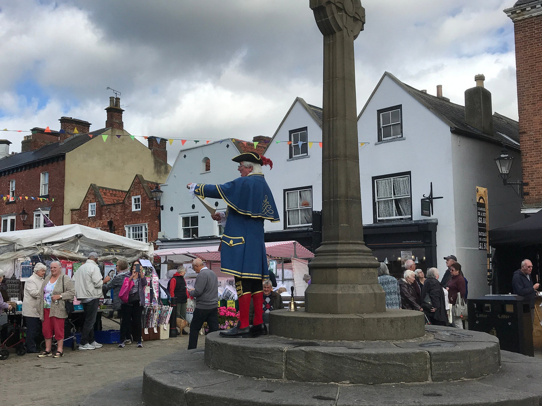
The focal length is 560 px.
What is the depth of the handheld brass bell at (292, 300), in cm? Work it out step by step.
Opposite edges: (293, 286), (290, 311)
Physical size ≈ 32.9 cm
Size in the image = √((293 - 290)² + (311 - 286)²) = 25 px
Distance from the camera = focal length × physical size / size in the image = 560 × 32.9 / 25 = 737.0 cm
